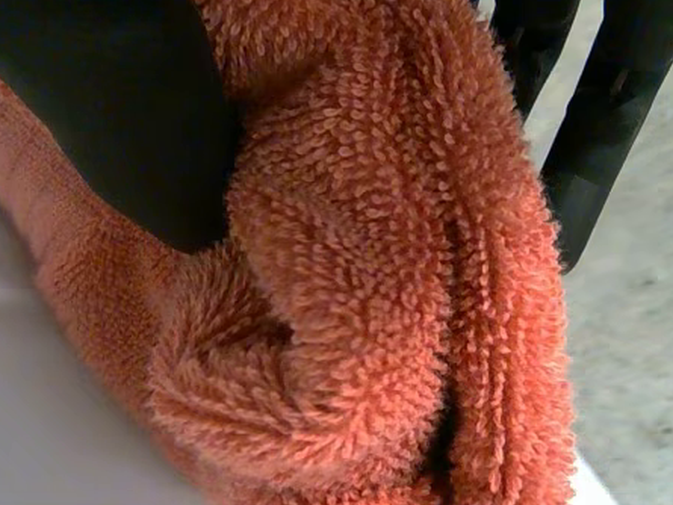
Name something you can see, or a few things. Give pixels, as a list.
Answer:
- towel (384, 280)
- table (3, 477)

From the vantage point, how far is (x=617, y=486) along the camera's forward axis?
1.736 feet

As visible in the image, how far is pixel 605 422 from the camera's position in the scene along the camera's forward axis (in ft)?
1.783

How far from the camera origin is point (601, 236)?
573mm

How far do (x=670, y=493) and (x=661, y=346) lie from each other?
12.9cm

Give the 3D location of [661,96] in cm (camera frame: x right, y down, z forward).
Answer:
(31.5, -15.2, 56.3)

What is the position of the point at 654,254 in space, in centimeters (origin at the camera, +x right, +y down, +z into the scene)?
(29.9, 0.2, 54.6)

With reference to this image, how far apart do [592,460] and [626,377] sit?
0.084 m

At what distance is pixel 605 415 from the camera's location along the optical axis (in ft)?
1.786

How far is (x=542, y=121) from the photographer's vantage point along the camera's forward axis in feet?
2.012

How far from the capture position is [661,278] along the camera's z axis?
1.772 feet

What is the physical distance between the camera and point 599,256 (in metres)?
0.569

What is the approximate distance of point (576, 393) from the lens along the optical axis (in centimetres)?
55.9
